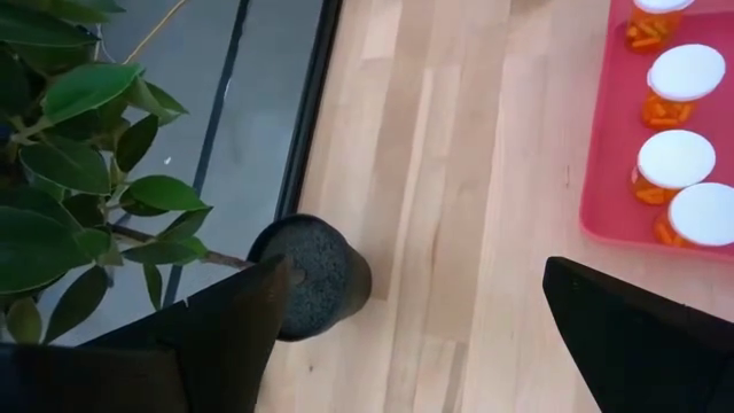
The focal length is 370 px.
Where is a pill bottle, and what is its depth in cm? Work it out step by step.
Location: (694, 225)
Opposite edges: (693, 186), (693, 247)
Apparent size = 247 - 186 = 61 px
Actual size ≈ 4.4 cm
Distance = focal length · actual size / apparent size = 370 · 4.4 / 61 = 26.7 cm
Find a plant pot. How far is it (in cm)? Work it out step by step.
Location: (329, 288)
Opposite edges: (290, 216), (332, 325)
Apparent size = √((332 - 290)² + (325 - 216)²) = 117 px
Actual size ≈ 11.6 cm
Distance = focal length · actual size / apparent size = 370 · 11.6 / 117 = 36.7 cm
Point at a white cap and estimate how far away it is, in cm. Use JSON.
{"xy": [686, 72], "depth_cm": 28.5}
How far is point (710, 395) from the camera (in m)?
0.057
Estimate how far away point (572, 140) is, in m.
0.372
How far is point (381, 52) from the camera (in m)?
0.500
